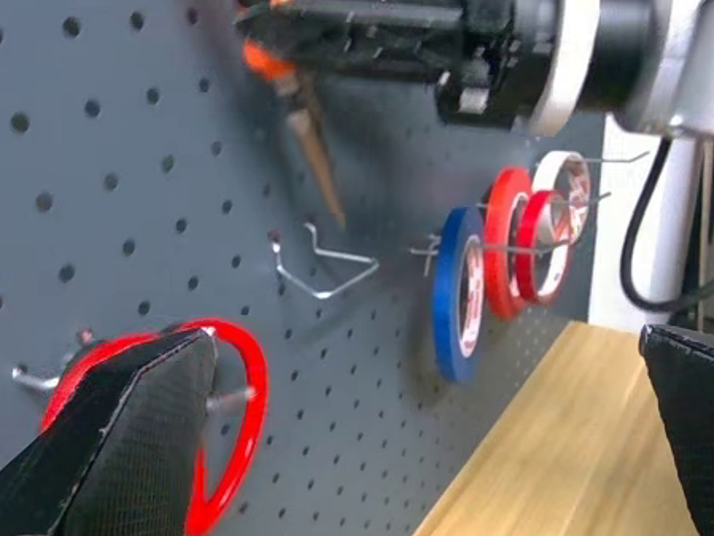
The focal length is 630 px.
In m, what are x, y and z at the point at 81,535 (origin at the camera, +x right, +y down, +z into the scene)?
(-0.027, 0.027, 0.062)

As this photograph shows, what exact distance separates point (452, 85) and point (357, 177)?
0.10m

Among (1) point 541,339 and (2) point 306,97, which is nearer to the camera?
(2) point 306,97

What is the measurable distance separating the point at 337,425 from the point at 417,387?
9.1cm

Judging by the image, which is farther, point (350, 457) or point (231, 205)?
point (350, 457)

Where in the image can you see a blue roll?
[457, 314]

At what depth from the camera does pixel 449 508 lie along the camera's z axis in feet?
1.58

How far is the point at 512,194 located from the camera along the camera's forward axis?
1.439 ft

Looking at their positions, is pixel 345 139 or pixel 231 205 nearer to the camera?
pixel 231 205

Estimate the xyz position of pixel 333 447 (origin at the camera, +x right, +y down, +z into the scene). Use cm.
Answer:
(-1.4, 10.3, 35.5)

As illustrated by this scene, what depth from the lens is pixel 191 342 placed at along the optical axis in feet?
0.31

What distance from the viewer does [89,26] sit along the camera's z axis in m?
0.20

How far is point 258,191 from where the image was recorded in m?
0.27

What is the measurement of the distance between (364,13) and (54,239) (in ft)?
0.41

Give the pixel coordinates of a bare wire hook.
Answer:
(326, 264)

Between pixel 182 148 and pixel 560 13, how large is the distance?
5.54 inches

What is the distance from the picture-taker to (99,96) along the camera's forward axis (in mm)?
204

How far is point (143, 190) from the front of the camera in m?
0.22

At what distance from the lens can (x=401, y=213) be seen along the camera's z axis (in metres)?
0.36
